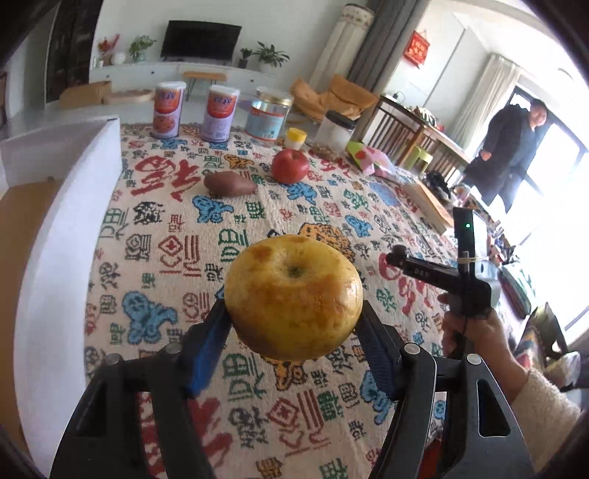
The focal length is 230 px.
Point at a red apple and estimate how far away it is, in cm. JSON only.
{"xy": [289, 163], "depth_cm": 37.0}
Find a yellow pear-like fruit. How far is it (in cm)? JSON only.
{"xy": [293, 293], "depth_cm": 8.2}
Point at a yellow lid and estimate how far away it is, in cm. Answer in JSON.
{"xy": [297, 135], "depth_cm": 48.8}
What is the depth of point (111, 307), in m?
0.169
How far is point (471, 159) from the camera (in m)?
2.043
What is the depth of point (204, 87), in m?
1.918
